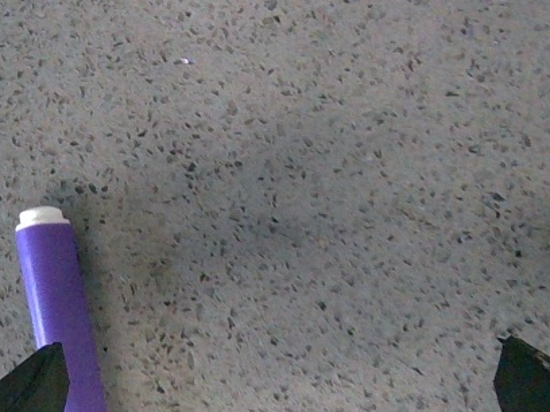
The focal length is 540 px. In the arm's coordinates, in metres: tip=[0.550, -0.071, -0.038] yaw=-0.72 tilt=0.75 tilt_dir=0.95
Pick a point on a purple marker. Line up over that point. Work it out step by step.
Purple marker: at (43, 233)
Going straight down, the gripper lands at: (268, 363)
Offset right in the image ≈ -0.061 m
Offset up in the image ≈ 0.033 m
Image right, in the arm's axes = (cos(yaw), sin(yaw)) = (cos(-0.72), sin(-0.72)) = (0.752, -0.659)
Image up, in the arm's axes = (-sin(yaw), cos(yaw)) = (0.659, 0.752)
Move = offset right × image right + offset up × image up = -0.061 × (0.752, -0.659) + 0.033 × (0.659, 0.752) = (-0.024, 0.065) m
New position = tip + move = (0.550, -0.071) + (-0.024, 0.065) = (0.526, -0.006) m
Distance to move = √((-0.024)² + 0.065²) = 0.069 m
Lined up to begin with (within 0.02 m)? 0.069 ≥ 0.02, so no
